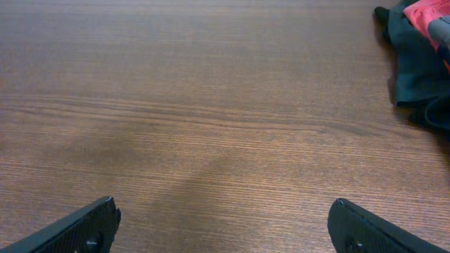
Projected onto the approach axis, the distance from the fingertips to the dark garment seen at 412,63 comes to 25.0 cm.
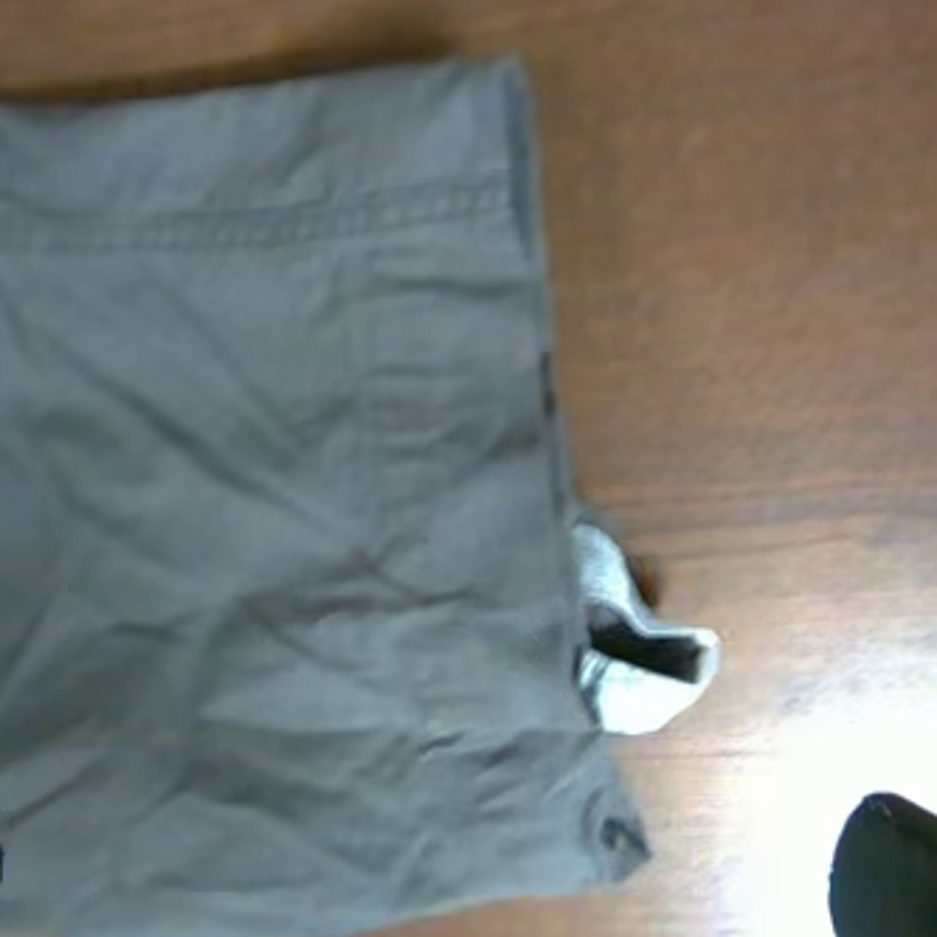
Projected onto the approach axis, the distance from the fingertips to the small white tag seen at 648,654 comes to 19.3 cm.
